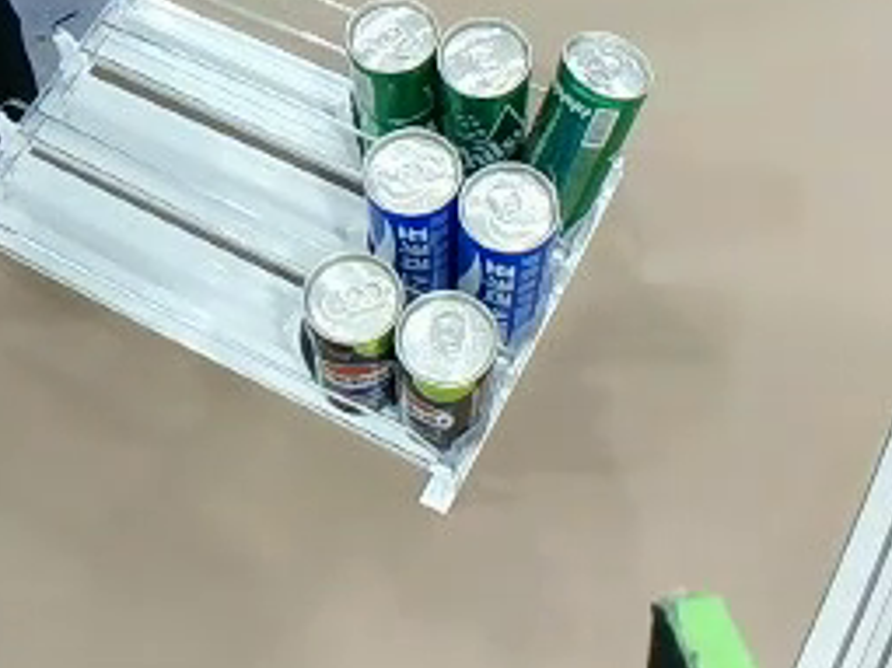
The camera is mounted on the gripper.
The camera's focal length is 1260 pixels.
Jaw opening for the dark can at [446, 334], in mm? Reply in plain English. A gripper closing on the dark can at [446, 334] needs an opening of about 45 mm.
